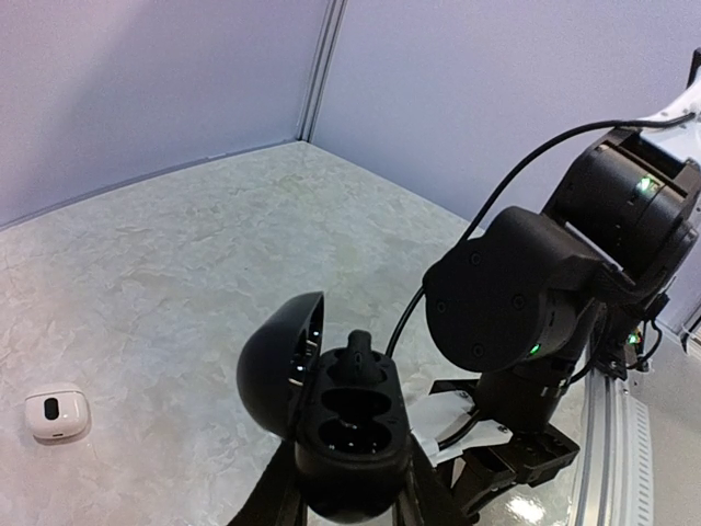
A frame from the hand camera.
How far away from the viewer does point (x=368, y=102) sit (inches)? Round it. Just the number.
32

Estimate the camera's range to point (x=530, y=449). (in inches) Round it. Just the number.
7

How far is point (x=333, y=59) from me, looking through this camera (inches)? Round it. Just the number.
32

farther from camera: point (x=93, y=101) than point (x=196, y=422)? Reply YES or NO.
YES

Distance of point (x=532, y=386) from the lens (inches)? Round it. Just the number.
7

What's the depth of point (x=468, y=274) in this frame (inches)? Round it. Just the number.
6

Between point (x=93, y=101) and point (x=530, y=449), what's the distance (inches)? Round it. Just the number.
25

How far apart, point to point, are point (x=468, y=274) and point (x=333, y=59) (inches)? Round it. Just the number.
32

